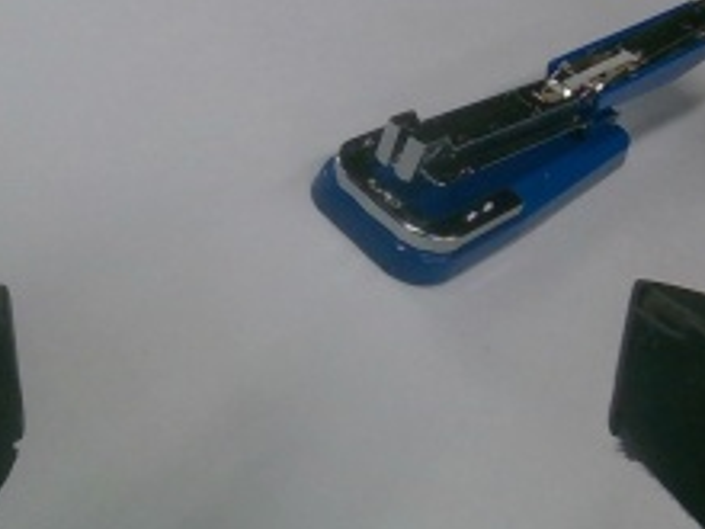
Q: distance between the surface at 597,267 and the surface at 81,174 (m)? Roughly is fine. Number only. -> 0.18
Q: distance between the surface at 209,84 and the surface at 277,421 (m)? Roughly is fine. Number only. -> 0.15
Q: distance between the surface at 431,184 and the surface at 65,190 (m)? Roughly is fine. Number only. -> 0.12
